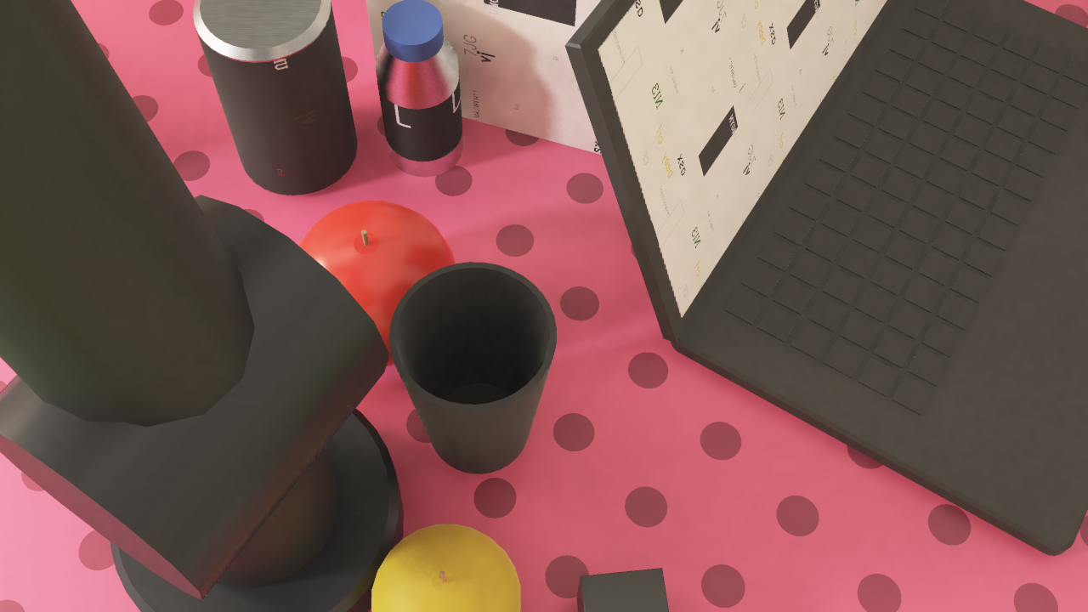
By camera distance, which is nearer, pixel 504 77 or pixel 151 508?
pixel 151 508

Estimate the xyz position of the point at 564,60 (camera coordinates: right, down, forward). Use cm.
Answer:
(1.1, -12.8, 63.2)

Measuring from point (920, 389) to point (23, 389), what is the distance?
0.420 metres

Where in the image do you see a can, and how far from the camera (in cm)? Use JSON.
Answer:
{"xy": [280, 89], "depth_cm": 59.1}

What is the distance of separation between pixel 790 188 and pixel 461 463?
0.792 feet

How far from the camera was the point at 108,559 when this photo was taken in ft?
1.888

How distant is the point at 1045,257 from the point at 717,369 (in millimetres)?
193

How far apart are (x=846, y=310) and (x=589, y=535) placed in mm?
181

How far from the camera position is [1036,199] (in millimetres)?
671

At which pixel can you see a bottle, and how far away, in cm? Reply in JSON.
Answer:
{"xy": [419, 90], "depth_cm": 61.9}

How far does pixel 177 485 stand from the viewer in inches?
15.50

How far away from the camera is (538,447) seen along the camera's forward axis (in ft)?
1.992

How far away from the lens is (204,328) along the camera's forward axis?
0.382 metres

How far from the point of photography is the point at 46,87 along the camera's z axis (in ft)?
0.992

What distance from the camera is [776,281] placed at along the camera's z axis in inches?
25.24

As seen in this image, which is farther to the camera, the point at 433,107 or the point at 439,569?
the point at 433,107

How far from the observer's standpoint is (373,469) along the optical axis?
563 millimetres

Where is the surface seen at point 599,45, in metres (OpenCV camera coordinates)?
(0.022, -0.105, 0.489)

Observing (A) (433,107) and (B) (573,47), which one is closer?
(B) (573,47)
